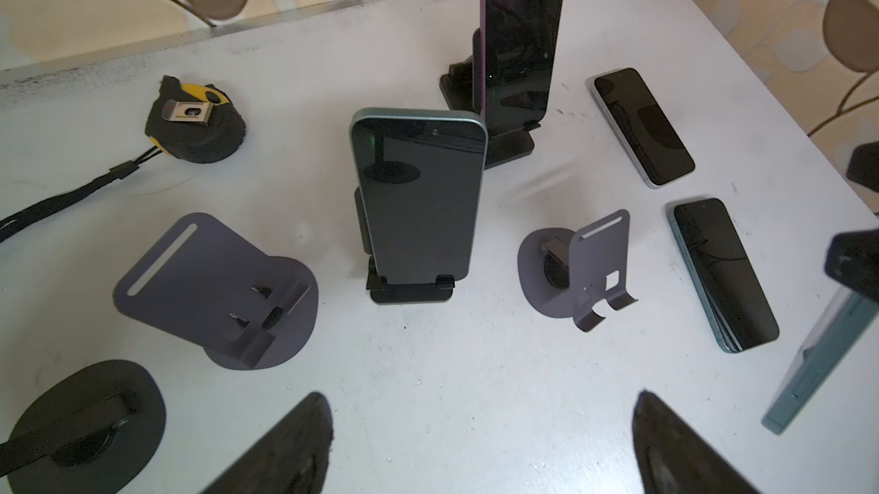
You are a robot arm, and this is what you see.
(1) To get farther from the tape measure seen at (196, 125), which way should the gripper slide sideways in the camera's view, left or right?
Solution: Right
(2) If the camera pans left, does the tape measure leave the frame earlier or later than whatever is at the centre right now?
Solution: Later
